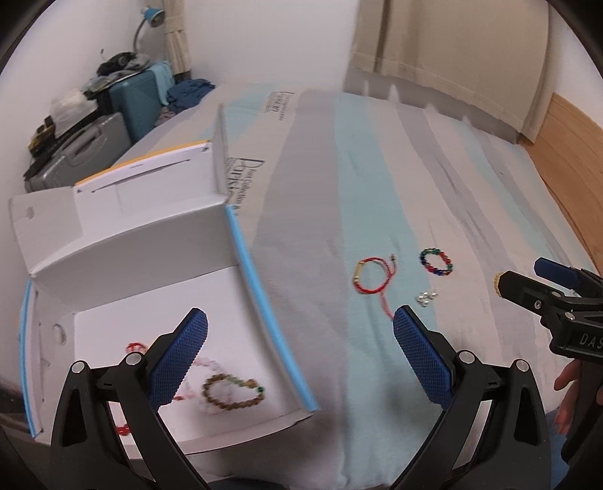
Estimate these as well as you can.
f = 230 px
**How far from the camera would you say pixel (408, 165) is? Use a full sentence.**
The camera sees pixel (408, 165) at a depth of 60.2 cm.

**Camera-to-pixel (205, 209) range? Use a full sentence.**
The range from the camera to pixel (205, 209) is 24.7 cm.

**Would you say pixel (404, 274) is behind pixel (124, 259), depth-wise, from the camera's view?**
yes

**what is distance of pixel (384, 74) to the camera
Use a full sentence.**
From the viewpoint of this photo, pixel (384, 74) is 77.2 cm away.

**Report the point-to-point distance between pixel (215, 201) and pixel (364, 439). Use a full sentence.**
The distance of pixel (215, 201) from pixel (364, 439) is about 34.0 cm.

